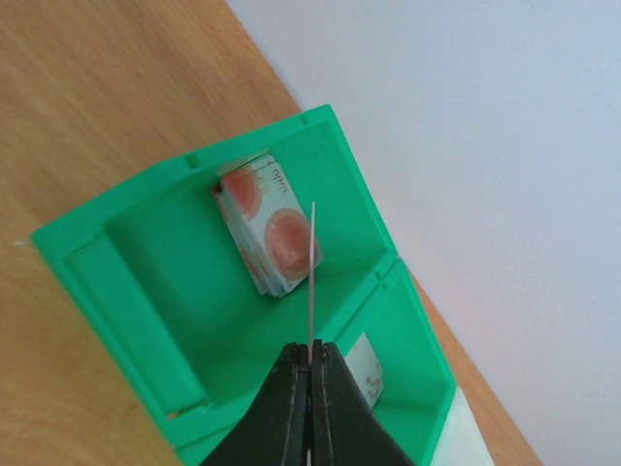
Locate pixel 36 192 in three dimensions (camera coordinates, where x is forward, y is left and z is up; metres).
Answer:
(0.191, 0.138, 0.019)

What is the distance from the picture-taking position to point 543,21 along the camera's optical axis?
0.239m

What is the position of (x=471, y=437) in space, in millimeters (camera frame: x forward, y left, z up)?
(305, -133, -168)

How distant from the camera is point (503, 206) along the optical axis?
339mm

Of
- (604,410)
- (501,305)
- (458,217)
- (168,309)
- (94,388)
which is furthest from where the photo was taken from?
(604,410)

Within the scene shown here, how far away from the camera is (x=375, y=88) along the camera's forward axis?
1.046 feet

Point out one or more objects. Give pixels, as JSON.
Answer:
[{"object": "tray", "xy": [147, 292]}, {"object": "thin credit card", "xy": [311, 282]}]

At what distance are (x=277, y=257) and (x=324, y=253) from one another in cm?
4.6

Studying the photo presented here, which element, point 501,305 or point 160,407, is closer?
point 160,407

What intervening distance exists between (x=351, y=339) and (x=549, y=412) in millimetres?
467

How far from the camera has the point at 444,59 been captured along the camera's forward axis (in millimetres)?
280

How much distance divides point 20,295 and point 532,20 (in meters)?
0.331

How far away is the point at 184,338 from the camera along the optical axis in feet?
0.752

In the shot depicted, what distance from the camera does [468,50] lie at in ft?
0.883

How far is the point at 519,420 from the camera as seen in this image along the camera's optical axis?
564 millimetres

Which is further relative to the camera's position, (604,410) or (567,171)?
(604,410)

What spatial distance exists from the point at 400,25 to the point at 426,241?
21.6 centimetres

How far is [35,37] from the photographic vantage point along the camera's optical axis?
0.208 meters
